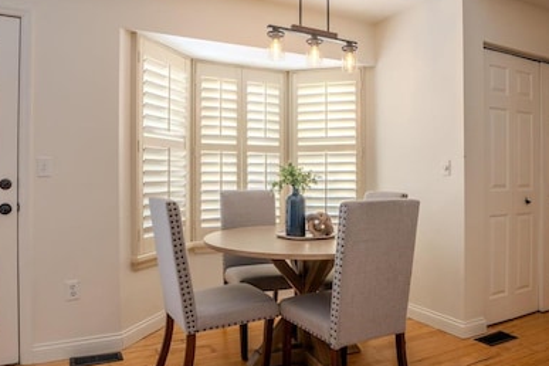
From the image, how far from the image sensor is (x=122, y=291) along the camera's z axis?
105 inches

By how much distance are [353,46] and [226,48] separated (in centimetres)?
105

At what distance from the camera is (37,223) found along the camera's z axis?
243cm

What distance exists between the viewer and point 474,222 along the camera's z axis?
9.47 feet

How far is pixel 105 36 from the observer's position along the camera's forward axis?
2.61 meters

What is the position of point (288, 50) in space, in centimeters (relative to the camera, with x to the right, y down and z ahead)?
(11, -100, 320)

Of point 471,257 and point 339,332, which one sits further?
point 471,257

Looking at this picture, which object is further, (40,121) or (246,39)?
(246,39)

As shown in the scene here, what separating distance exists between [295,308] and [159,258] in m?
0.74

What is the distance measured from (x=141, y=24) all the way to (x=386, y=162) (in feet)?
6.93

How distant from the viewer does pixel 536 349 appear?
260 cm

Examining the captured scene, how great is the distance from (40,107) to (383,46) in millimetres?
2587

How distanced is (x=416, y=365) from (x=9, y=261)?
7.83 feet

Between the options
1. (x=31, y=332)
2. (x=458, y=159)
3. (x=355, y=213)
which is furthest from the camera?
(x=458, y=159)

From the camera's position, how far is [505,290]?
3.11 meters

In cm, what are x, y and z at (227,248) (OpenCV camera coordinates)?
(-22, 32, 202)

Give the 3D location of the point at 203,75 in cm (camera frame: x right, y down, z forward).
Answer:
(-56, -85, 337)

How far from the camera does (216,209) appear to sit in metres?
3.41

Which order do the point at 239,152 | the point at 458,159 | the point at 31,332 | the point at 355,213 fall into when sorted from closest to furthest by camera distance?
the point at 355,213 < the point at 31,332 < the point at 458,159 < the point at 239,152

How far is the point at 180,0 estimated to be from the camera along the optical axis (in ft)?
9.31

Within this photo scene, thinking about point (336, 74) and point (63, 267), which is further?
point (336, 74)

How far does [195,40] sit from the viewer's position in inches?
114

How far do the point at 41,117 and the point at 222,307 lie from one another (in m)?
1.53
